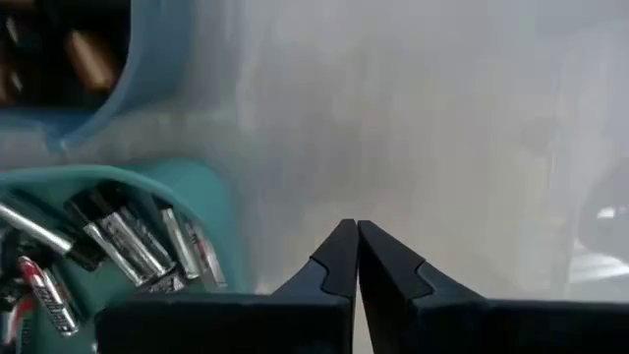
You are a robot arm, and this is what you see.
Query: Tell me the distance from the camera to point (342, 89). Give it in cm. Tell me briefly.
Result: About 13 cm from the camera.
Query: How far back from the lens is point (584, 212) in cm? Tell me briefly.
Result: Estimated at 15 cm.
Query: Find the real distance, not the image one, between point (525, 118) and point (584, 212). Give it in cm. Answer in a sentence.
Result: They're about 6 cm apart.
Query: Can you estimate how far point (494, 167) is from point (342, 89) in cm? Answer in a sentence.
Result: My estimate is 8 cm.
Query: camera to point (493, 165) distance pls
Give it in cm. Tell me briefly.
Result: Approximately 14 cm.
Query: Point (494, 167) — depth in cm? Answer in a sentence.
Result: The camera is 14 cm from point (494, 167).
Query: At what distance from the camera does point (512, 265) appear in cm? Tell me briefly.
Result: About 16 cm.
